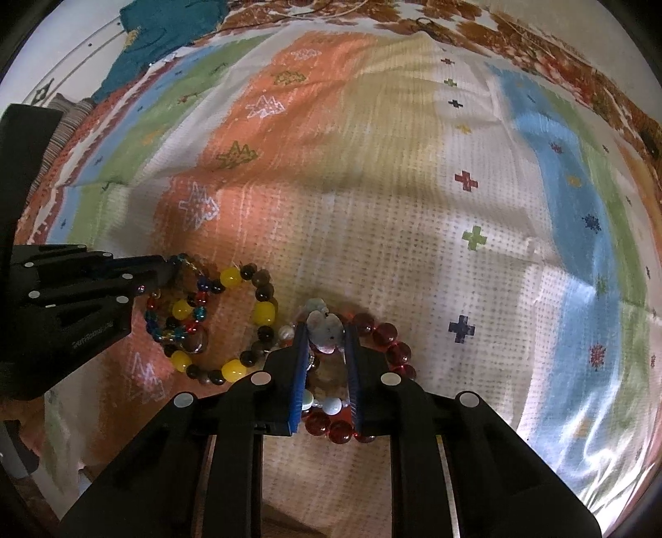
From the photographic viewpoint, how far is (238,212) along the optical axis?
6.40 inches

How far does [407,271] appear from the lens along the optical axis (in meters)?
0.144

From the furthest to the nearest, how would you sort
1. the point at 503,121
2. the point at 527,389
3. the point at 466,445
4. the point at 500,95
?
the point at 500,95 > the point at 503,121 > the point at 527,389 > the point at 466,445

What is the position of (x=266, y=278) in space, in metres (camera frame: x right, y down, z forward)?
(-0.039, 0.005, 0.150)

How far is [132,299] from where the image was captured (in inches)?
4.24

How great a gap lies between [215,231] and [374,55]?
0.990 ft

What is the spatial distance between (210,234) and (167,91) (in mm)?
333

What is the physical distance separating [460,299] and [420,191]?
7.4cm

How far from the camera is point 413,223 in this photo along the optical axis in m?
0.147

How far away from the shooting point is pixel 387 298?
14.1 centimetres

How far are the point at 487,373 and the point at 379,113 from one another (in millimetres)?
220

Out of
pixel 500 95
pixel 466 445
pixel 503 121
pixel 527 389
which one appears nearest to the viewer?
pixel 466 445

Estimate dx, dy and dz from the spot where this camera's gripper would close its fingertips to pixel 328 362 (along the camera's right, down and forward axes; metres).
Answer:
(-0.002, 0.013, 0.002)

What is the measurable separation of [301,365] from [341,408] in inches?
2.04

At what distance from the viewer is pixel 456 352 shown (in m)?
0.125

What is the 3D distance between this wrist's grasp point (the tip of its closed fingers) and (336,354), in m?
0.009

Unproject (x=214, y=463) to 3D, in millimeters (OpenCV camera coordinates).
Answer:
(-28, 46, 43)

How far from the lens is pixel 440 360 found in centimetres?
12.6

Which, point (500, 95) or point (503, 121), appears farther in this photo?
point (500, 95)

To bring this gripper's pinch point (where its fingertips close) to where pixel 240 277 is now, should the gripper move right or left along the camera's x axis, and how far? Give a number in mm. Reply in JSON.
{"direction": "left", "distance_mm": 57}

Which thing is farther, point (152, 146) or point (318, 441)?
point (152, 146)

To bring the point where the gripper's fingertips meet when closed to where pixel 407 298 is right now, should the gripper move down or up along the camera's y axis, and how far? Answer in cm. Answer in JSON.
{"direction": "up", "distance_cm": 2.1}

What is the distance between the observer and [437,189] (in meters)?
0.160

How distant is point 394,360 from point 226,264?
0.391ft

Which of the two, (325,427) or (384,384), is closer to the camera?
(384,384)

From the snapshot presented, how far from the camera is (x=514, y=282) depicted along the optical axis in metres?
0.128

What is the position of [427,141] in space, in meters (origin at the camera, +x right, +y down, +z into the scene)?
(0.079, -0.105, 0.178)
